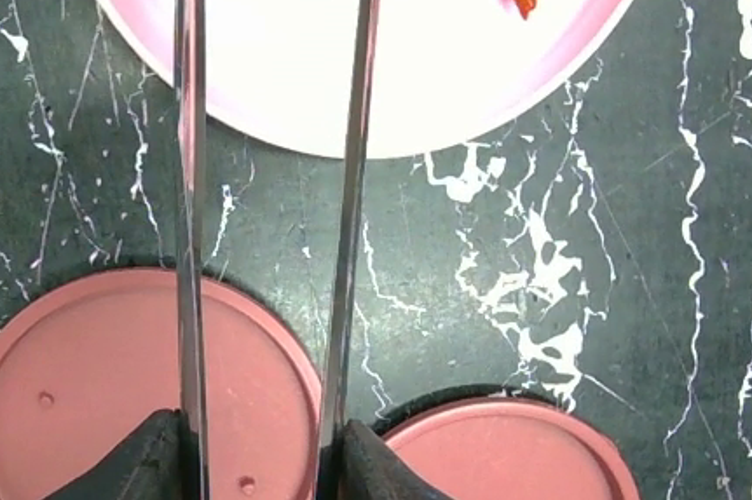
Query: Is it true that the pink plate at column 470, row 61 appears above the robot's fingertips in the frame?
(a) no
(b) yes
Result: b
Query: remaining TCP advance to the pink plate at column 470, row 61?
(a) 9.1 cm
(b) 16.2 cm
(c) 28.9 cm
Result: b
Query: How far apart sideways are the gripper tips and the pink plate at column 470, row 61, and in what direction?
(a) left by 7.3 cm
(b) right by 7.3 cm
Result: b
